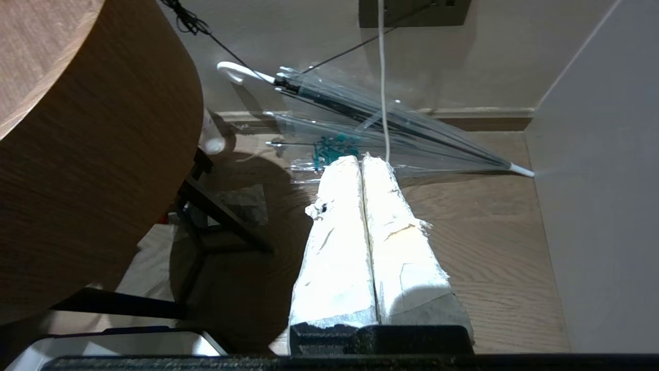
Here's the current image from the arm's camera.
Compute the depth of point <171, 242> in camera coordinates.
76.0cm.
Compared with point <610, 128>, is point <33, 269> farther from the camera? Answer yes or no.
No.
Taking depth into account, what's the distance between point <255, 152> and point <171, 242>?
28.7cm.
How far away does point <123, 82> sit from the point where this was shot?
24.6cm.
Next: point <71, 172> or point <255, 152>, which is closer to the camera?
Point <71, 172>.
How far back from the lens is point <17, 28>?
22.9cm.
